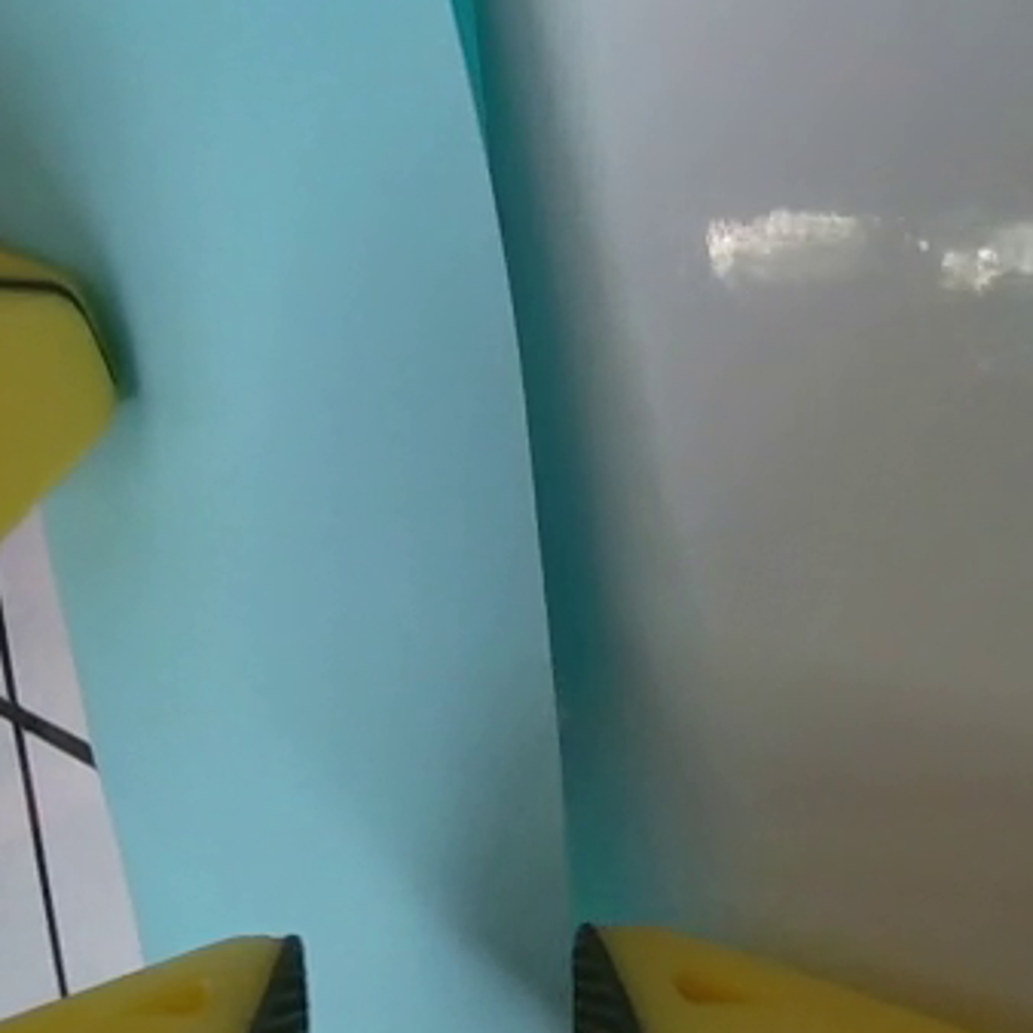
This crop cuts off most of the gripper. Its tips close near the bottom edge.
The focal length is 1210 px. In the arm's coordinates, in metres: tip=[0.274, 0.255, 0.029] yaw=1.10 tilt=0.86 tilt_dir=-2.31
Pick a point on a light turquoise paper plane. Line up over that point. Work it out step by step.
Light turquoise paper plane: pixel (181, 7)
Where the gripper would land: (595, 905)
Gap right in the image ≈ -0.050 m
Gap up in the image ≈ 0.078 m
Image right, in the arm's axes = (cos(yaw), sin(yaw)) = (cos(1.10), sin(1.10)) = (0.454, 0.891)
Image up, in the arm's axes = (-sin(yaw), cos(yaw)) = (-0.891, 0.454)
Move = gap right · image right + gap up · image up = -0.050 · (0.454, 0.891) + 0.078 · (-0.891, 0.454) = (-0.092, -0.009) m
Goal = tip + move = (0.274, 0.255) + (-0.092, -0.009) = (0.182, 0.246) m
Distance to move = √((-0.092)² + (-0.009)²) = 0.092 m
Lined up before the move (within 0.02 m)? 0.092 ≥ 0.02, so no
